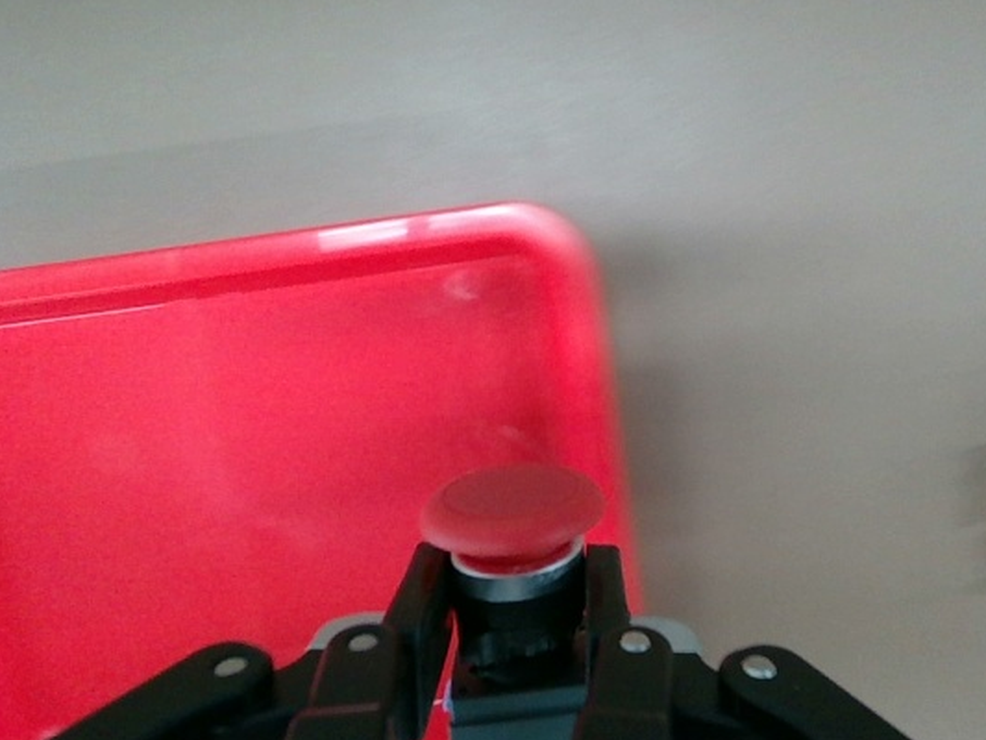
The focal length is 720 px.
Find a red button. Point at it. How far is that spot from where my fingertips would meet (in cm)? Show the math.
Where the fingertips would meet: pixel (515, 586), depth ≈ 16.4 cm
Red button: pixel (515, 518), depth ≈ 15.4 cm
Ahead = object depth − fingertip depth = 15.4 − 16.4 = -1.0 cm
Right of the fingertips ≈ 0.1 cm
Down from the fingertips ≈ -1.8 cm
Distance = √(ahead² + right² + down²) = √((-1.0)² + 0.1² + (-1.8)²) = 2.1 cm
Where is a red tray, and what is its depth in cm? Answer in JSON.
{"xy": [211, 431], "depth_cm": 33.0}
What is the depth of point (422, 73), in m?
0.309
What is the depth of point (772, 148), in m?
0.321
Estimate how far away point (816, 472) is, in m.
0.346
